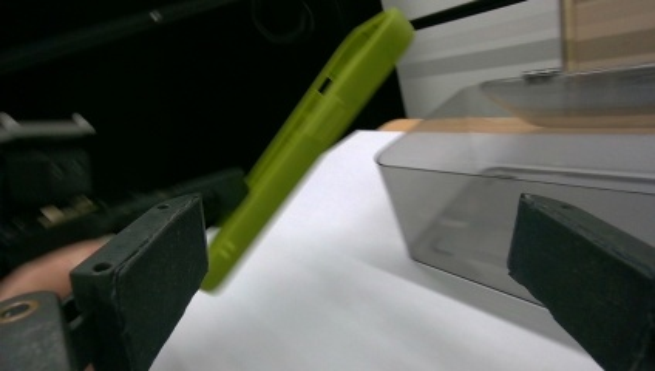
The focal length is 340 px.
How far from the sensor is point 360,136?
61.0 cm

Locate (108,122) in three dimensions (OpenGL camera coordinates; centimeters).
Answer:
(-69.7, 19.9, -106.9)

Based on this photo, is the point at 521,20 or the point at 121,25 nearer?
the point at 121,25

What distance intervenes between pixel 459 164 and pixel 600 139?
11.9 cm

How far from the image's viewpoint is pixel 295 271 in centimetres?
33.8

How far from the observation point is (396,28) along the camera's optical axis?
0.129 meters

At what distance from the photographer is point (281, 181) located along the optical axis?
0.134 meters

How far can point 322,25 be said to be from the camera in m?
1.488

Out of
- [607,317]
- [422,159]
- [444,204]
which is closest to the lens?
[607,317]

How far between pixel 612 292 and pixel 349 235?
29.8 cm

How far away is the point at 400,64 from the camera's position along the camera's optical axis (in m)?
1.676

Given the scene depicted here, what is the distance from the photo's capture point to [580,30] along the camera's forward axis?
1.138m

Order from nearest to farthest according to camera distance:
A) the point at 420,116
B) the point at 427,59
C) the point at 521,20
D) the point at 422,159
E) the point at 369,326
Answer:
the point at 369,326 < the point at 422,159 < the point at 521,20 < the point at 427,59 < the point at 420,116

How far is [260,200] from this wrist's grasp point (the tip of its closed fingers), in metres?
0.043

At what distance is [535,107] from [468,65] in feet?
4.196

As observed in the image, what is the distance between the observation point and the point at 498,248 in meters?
0.212

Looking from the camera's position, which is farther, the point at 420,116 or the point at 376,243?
the point at 420,116

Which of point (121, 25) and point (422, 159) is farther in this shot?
point (121, 25)

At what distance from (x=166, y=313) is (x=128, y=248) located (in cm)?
1.7

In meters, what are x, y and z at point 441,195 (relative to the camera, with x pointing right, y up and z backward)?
(0.076, -0.007, -0.223)

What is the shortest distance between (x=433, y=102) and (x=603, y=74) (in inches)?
57.61

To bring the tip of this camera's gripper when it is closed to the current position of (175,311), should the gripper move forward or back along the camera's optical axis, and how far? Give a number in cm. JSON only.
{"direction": "back", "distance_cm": 3.8}

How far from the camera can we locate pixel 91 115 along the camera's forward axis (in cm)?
103.8

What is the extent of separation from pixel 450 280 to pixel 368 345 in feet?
0.265

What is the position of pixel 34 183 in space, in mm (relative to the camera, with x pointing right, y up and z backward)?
(-163, 1, -186)

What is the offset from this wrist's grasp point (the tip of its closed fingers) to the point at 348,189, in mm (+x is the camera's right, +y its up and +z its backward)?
(21, 1, -341)

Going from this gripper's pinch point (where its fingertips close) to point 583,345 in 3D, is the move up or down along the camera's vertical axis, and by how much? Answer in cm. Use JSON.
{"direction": "down", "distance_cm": 2.8}
